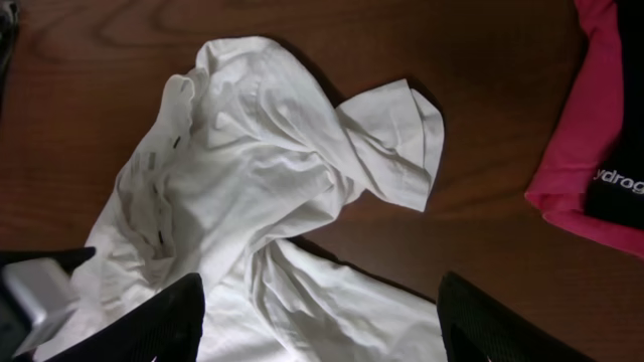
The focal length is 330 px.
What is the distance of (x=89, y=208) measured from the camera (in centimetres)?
38.9

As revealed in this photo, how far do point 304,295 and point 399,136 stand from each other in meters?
0.17

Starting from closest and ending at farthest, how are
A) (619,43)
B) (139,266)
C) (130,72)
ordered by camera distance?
(619,43) → (139,266) → (130,72)

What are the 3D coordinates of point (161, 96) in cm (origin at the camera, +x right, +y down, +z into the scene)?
(-18.0, -9.6, 37.2)

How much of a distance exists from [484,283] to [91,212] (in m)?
0.43

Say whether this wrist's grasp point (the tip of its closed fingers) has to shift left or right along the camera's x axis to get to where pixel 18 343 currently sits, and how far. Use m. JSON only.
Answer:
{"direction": "left", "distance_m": 0.166}

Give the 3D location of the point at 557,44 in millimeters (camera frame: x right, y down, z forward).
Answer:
(196, -111, 264)

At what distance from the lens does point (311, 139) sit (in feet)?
1.01

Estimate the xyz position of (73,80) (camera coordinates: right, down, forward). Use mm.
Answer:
(-312, -126, 412)

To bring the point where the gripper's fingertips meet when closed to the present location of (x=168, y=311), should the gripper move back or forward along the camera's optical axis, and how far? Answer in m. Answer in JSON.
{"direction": "back", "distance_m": 0.018}

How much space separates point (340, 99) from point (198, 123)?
0.16 metres

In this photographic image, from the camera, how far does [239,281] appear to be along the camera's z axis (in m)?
0.33

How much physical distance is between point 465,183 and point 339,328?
0.557 ft

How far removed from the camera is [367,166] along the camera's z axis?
298 millimetres

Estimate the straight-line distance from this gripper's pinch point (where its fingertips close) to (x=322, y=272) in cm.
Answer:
21.5

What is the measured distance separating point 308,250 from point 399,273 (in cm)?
8.6

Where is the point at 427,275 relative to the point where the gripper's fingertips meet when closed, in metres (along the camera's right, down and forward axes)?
(0.093, 0.047, 0.185)

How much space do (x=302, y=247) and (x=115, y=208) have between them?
8.91 inches

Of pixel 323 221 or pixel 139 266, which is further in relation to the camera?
pixel 139 266

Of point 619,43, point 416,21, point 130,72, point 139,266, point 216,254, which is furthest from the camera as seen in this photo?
point 130,72

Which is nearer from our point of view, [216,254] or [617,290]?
[617,290]

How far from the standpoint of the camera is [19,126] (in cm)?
43.3

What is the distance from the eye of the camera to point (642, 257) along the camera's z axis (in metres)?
0.24

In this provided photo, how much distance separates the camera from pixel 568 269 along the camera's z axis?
0.823 feet

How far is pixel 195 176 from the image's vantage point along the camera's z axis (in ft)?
1.15

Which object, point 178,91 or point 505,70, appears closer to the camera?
point 505,70

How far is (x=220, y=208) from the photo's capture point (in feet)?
1.11
